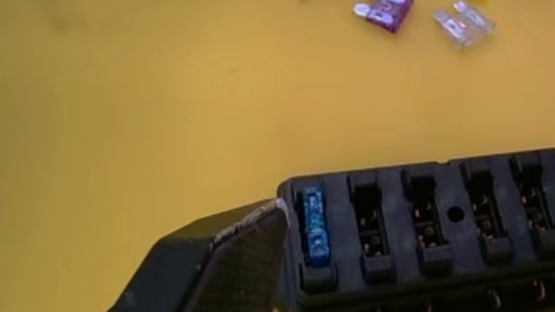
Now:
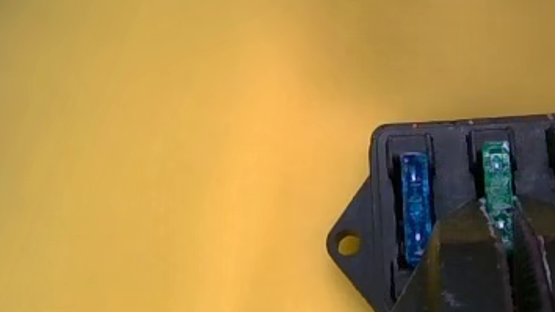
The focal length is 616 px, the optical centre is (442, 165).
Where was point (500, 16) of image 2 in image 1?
[356, 105]
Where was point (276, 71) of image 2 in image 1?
[187, 163]
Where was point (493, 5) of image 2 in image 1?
[350, 98]
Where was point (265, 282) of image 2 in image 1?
out of view
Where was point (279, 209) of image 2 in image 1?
hidden
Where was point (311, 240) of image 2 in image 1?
hidden
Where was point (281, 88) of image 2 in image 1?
[192, 176]
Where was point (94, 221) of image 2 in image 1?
[47, 297]
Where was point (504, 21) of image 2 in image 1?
[359, 109]
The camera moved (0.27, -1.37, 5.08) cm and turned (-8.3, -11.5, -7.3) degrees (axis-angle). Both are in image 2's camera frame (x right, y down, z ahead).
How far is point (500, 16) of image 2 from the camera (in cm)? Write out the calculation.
Same point in image 1: (356, 105)
Lens distortion: small
Without the rotation = (356, 105) rotated by (8.3, 11.5, 7.3) degrees = (494, 11)
Parallax in x = 494 - 500 = -6 px, too small to triangulate
Depth: about 15.8 cm
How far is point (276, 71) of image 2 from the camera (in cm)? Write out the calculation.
Same point in image 1: (187, 163)
Lens distortion: small
Without the rotation = (187, 163) rotated by (8.3, 11.5, 7.3) degrees = (327, 52)
Parallax in x = 327 - 276 = 51 px
Pixels from centre = 327 - 442 = -115 px
Depth = (focal length * move right - pixels from centre * move ahead) / parallax = (616 * 0.27 - (-115) * 5.08) / 51 = (166.32 - (-584.2)) / 51 = 750.52 / 51 = 14.7 cm
